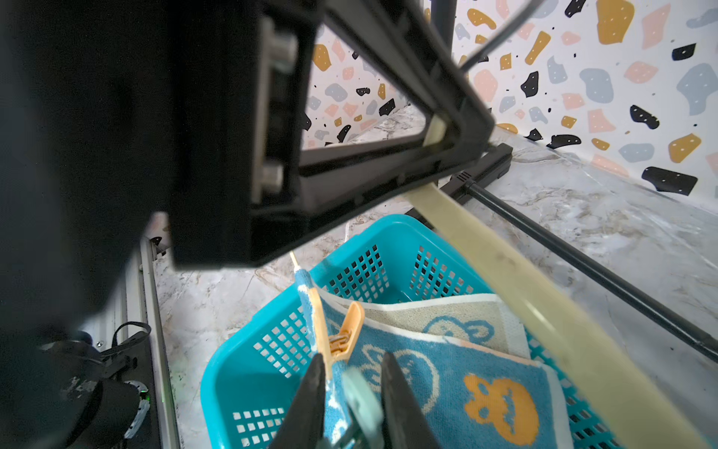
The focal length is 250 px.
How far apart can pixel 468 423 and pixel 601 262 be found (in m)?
0.302

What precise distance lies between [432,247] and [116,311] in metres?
0.510

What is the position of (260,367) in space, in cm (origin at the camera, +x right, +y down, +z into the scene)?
(-9.9, 14.2, 26.6)

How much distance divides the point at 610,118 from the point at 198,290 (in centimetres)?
72.5

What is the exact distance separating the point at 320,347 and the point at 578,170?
0.528 m

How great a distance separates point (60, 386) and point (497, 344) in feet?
1.282

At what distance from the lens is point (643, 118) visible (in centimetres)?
37.8

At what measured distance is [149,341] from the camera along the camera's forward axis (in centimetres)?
36.2

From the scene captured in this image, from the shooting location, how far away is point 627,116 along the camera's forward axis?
39.1cm

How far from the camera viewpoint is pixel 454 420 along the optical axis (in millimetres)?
182

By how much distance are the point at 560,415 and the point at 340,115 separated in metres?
0.621

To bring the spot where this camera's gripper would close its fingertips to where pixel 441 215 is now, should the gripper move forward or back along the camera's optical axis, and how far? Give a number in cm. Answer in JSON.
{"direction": "back", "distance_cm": 2.2}

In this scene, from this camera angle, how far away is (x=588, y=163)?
43.9 centimetres

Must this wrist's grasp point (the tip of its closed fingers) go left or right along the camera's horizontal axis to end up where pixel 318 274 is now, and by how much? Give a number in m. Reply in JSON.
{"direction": "left", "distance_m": 0.040}

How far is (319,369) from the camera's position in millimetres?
83

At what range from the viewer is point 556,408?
0.194 meters

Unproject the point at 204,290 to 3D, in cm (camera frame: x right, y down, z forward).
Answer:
(-24.5, 10.3, 41.3)

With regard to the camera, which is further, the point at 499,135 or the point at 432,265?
the point at 499,135

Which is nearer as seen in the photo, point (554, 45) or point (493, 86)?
point (554, 45)

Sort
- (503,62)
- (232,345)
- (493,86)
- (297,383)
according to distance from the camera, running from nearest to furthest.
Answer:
(232,345)
(297,383)
(503,62)
(493,86)

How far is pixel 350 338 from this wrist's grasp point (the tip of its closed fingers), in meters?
0.050

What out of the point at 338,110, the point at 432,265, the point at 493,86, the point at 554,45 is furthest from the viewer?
the point at 338,110

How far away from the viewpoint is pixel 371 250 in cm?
30.0

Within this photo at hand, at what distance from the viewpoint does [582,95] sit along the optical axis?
0.424 m

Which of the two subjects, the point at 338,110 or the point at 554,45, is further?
the point at 338,110

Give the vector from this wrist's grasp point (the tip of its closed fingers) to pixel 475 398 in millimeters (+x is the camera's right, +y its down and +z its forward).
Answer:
(92, 74, 96)

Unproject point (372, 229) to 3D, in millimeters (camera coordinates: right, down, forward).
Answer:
(22, 7, 297)
